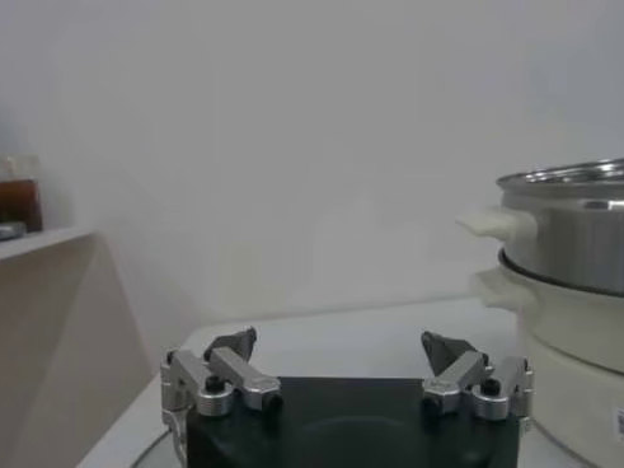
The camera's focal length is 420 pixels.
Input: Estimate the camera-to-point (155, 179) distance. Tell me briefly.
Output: Point (155, 179) appears at a camera distance of 71.9 centimeters.
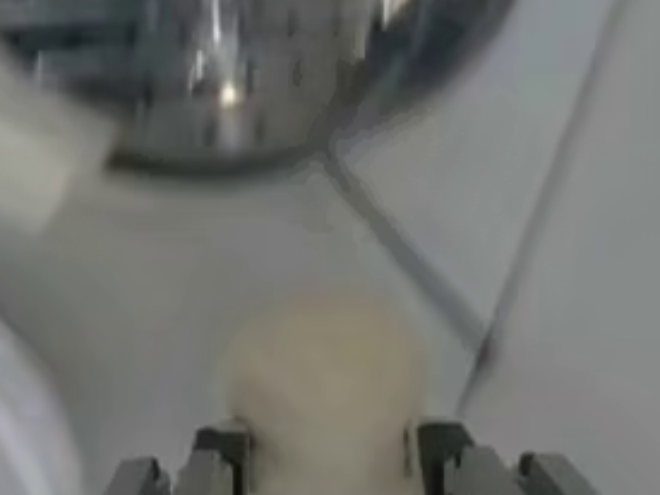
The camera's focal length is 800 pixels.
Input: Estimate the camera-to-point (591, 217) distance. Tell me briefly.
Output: Point (591, 217) appears at a camera distance of 60.6 centimeters.
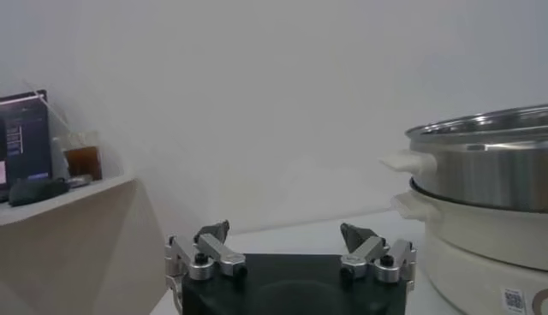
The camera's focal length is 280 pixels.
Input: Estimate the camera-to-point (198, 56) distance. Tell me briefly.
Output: Point (198, 56) appears at a camera distance of 69.4 centimeters.
